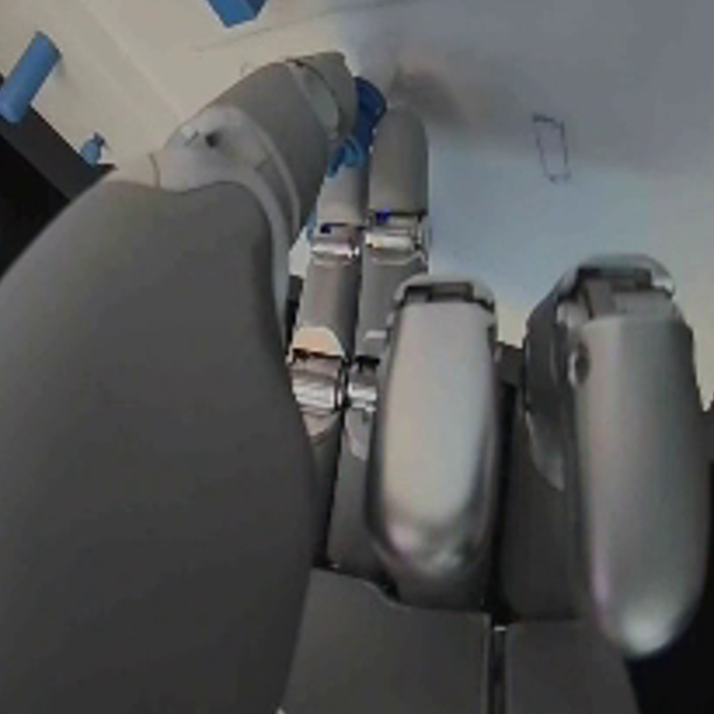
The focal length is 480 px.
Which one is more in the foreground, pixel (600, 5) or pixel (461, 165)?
Pixel (600, 5)

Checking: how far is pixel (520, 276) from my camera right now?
6.9 in

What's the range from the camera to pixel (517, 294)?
7.3 in

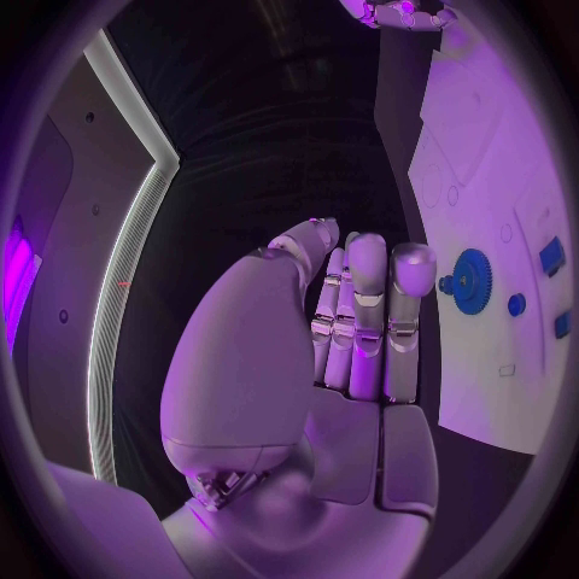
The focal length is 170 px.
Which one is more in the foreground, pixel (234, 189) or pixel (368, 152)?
Pixel (368, 152)

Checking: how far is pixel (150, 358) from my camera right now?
31.8 in

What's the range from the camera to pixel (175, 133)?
42.6 in

